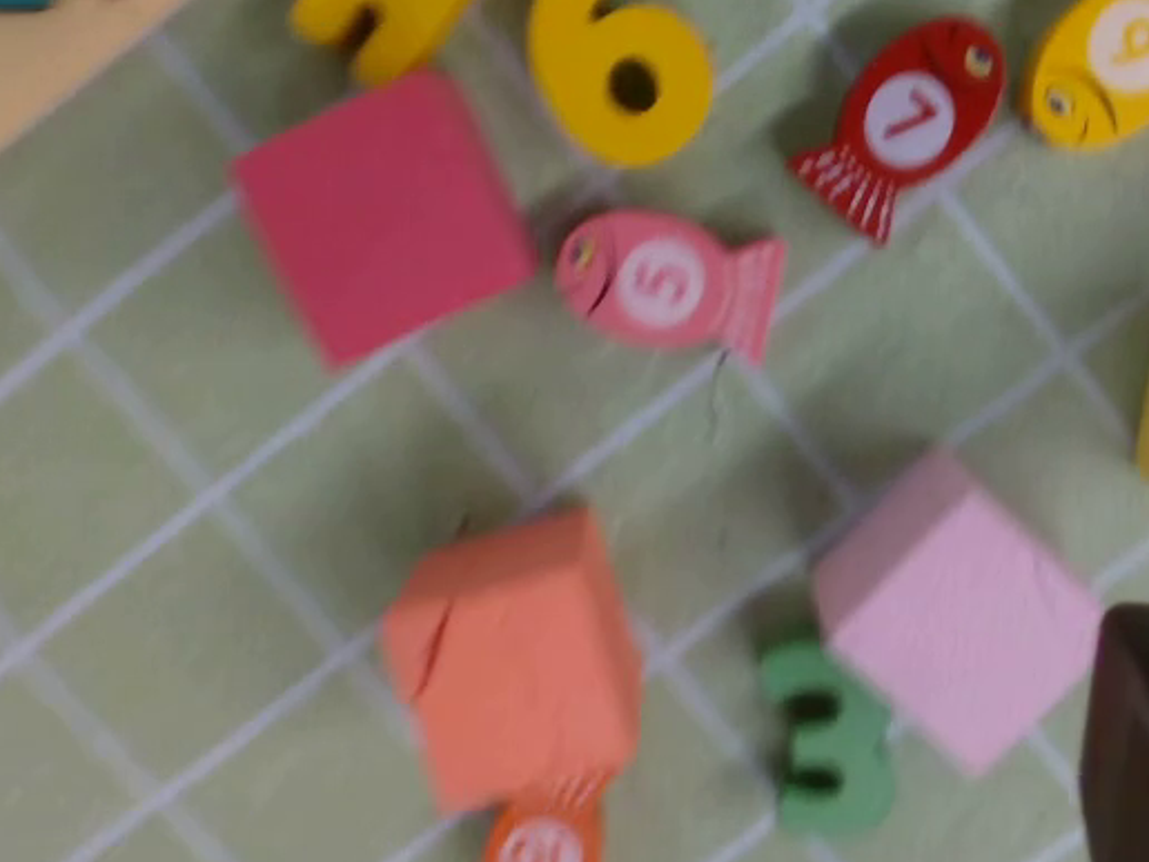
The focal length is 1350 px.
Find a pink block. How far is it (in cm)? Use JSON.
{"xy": [940, 602], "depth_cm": 22.6}
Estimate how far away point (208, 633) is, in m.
0.267
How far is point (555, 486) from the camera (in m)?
0.260
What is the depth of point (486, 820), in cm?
26.9
